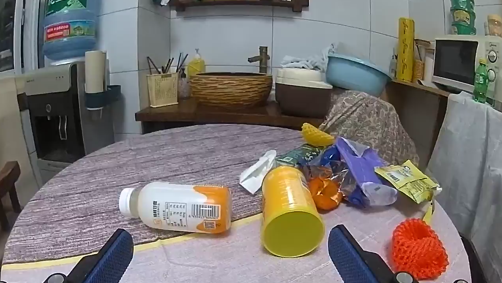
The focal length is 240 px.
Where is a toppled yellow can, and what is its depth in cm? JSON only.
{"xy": [290, 210], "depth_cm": 23.8}
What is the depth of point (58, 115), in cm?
84.3
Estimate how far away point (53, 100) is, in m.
0.817
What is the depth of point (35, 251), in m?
0.231
